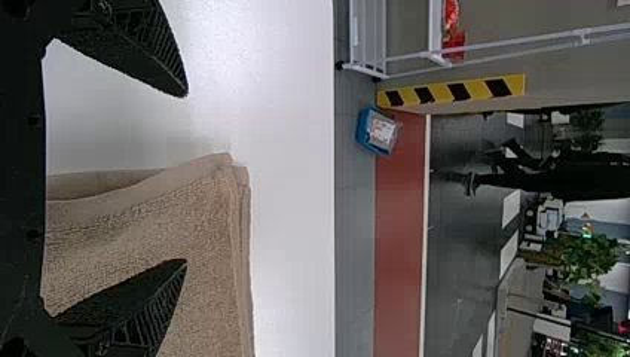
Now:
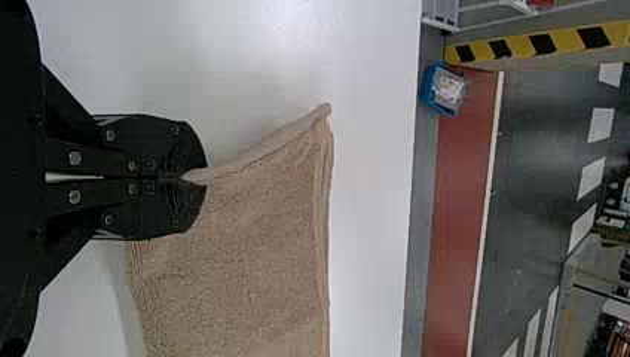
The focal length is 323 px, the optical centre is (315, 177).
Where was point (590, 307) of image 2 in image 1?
[523, 328]
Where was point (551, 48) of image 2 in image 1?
[466, 95]
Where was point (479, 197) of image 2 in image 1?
[417, 231]
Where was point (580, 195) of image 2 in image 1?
[504, 224]
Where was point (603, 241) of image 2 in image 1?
[527, 265]
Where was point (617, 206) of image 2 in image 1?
[534, 231]
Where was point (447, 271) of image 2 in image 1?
[393, 308]
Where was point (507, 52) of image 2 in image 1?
[430, 98]
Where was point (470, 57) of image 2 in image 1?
[399, 101]
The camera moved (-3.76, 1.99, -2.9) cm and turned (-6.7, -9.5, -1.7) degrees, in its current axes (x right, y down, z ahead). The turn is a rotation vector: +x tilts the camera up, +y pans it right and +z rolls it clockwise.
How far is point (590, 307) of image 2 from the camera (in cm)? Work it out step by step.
In image 1: (523, 328)
Lens distortion: small
Without the rotation = (523, 328) rotated by (6.7, 9.5, 1.7) degrees = (590, 307)
Parallax in x = 590 - 590 = 0 px, too small to triangulate
Estimated depth ≈ 784.7 cm
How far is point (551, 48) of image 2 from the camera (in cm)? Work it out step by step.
In image 1: (466, 95)
Lens distortion: small
Without the rotation = (466, 95) rotated by (6.7, 9.5, 1.7) degrees = (549, 48)
Parallax in x = 549 - 551 = -2 px, too small to triangulate
Estimated depth ≈ 152.8 cm
